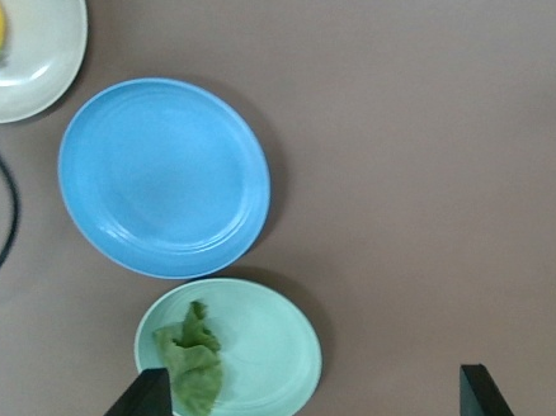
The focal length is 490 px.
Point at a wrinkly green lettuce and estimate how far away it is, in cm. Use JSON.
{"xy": [187, 345], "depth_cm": 52.5}
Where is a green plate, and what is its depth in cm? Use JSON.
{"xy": [272, 350], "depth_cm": 53.7}
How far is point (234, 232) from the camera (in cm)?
48.5
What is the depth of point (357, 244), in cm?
50.4
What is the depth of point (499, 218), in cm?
49.4
